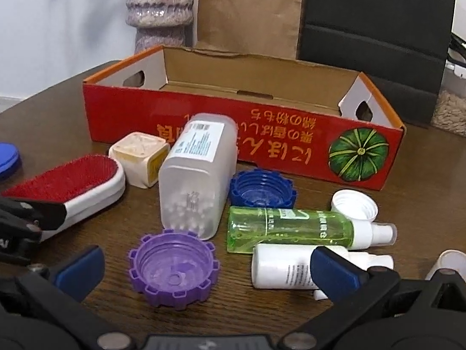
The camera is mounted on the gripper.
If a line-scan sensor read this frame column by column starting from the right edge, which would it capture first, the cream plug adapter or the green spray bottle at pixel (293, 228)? The green spray bottle
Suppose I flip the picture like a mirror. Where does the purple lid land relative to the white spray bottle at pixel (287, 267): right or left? Right
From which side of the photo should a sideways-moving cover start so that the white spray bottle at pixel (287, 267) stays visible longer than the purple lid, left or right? Left
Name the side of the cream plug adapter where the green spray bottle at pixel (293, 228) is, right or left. Right
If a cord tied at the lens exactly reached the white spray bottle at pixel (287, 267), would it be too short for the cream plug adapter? Yes
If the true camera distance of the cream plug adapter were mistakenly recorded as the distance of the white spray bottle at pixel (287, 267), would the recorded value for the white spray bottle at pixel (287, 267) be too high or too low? Too high
